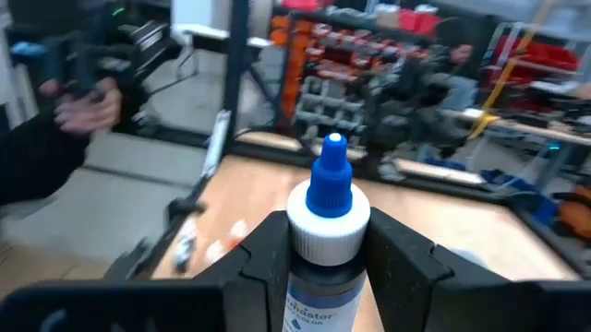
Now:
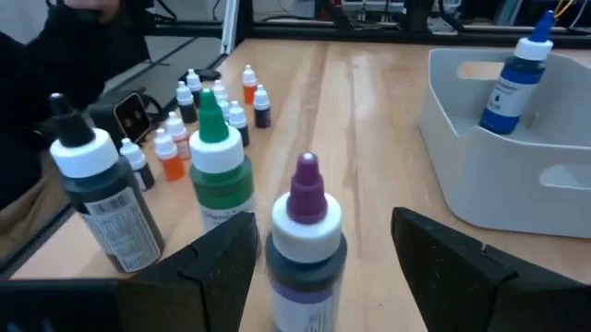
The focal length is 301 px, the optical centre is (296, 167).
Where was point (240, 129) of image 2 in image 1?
hidden
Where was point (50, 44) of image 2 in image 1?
[30, 143]
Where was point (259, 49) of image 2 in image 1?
[238, 171]
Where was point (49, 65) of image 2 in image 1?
[22, 161]
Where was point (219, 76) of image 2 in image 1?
[206, 207]
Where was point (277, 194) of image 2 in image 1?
out of view
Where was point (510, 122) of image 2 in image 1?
hidden
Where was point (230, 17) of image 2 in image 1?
[217, 141]
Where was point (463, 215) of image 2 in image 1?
out of view
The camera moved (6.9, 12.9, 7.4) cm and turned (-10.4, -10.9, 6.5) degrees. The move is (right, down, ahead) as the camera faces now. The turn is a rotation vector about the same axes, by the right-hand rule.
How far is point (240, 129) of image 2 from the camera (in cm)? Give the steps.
Same point in image 1: hidden, so can't triangulate
Estimated depth ≈ 30.5 cm
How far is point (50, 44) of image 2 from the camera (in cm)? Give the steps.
Same point in image 1: (30, 143)
Lens distortion: small
With the camera's turn undone = (30, 143) rotated by (10.4, 10.9, -6.5) degrees = (110, 118)
Shift in y = 118 − 44 = 74 px
Pixels from centre = 118 − 167 = -49 px
Depth = (focal length × move down − pixels from centre × move ahead) ÷ shift = (301 × 12.9 − (-49) × 7.4) ÷ 74 = (3882.9 − (-362.6)) ÷ 74 = 4245.5 ÷ 74 = 57.4 cm
